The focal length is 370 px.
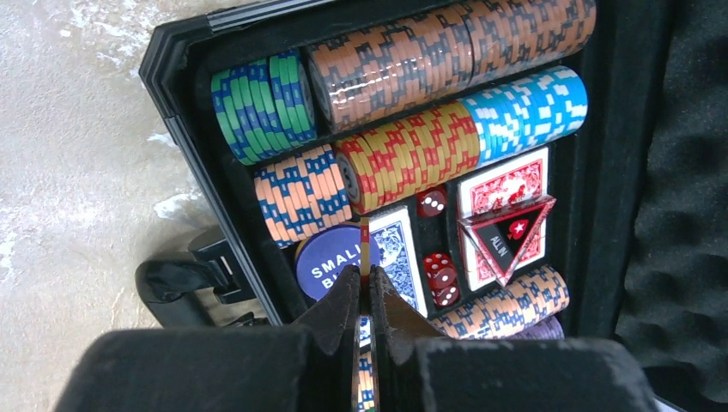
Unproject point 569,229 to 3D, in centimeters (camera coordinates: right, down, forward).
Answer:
(13.7, 1.3, 25.5)

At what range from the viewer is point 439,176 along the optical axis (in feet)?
0.615

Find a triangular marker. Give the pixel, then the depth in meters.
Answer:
(507, 233), 0.242 meters

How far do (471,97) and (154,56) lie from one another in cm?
14.3

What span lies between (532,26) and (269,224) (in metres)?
0.148

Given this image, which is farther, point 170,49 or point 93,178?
point 93,178

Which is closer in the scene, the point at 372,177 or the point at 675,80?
the point at 372,177

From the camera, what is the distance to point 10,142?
15.5 cm

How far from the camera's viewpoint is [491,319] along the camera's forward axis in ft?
0.864

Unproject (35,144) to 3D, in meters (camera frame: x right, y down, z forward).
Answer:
(-0.144, -0.029, 0.158)

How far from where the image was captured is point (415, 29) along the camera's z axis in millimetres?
156

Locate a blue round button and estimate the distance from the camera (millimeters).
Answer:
[325, 262], 198 millimeters

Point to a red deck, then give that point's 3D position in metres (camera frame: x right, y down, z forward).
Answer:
(506, 184), at (0.085, -0.017, 0.233)

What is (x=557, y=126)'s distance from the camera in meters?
0.198

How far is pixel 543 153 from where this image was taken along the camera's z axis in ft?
0.767

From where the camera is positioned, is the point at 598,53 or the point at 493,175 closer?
the point at 598,53

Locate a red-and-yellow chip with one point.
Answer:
(364, 245)

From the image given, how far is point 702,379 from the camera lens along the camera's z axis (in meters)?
0.267

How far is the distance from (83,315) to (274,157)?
5.46 inches

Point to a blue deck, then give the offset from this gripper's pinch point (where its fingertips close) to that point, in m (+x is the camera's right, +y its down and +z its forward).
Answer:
(398,249), offset (0.018, -0.004, 0.074)

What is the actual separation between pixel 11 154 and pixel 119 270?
0.230 feet

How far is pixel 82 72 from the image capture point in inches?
6.05
